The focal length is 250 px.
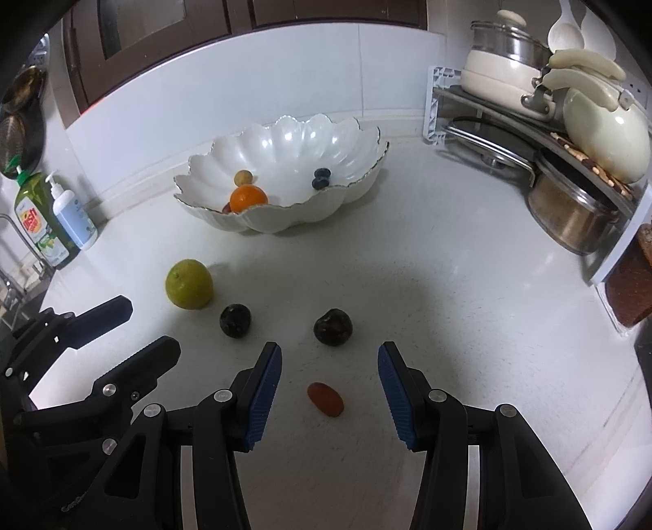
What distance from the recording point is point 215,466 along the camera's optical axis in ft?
0.151

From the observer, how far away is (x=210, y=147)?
380mm

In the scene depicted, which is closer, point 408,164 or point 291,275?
point 291,275

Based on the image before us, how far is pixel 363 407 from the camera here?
0.540ft

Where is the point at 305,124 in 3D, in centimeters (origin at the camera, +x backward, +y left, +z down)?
(-37.2, 4.2, -26.9)

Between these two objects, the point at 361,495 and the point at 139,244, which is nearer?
the point at 361,495

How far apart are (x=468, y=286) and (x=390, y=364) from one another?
0.168m

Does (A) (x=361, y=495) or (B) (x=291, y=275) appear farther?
(B) (x=291, y=275)

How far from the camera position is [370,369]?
182 mm

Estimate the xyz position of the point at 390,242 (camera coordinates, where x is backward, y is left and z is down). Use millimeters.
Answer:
(-262, -65, -41)

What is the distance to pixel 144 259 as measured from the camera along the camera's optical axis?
0.934ft

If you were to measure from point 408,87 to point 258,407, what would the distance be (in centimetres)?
55.0

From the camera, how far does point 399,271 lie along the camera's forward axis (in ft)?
0.780

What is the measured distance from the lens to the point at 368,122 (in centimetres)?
40.9

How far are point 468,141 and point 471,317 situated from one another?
0.293 m

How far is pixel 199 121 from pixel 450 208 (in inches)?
17.11

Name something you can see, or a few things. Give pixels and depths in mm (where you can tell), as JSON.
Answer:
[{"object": "green apple", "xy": [189, 283], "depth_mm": 200}, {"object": "cream kettle", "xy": [603, 134]}, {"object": "small red fruit", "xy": [325, 399], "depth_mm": 161}, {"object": "white scalloped bowl", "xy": [285, 216], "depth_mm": 224}]

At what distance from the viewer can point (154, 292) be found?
245 mm
